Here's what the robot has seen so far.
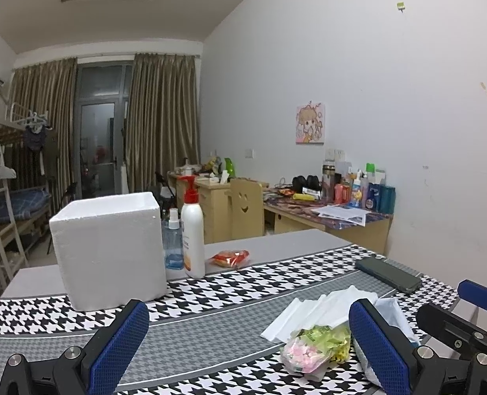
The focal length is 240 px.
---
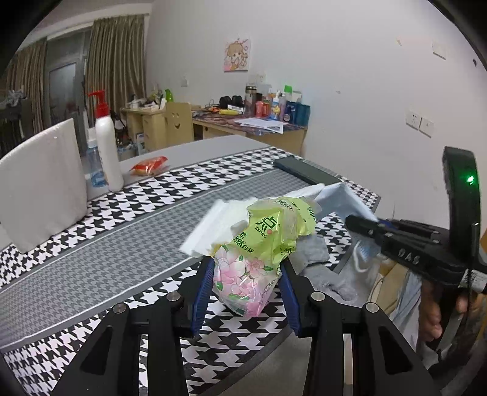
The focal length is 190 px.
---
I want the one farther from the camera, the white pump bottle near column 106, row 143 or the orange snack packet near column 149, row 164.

The orange snack packet.

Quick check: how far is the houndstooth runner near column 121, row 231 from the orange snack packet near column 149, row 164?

Around 182 mm.

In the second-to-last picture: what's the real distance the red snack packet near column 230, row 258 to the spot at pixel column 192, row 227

Around 123 mm.

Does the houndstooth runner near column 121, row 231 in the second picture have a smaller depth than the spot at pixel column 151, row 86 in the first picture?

Yes.

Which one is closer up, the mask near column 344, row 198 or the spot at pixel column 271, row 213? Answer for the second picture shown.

The spot at pixel column 271, row 213.

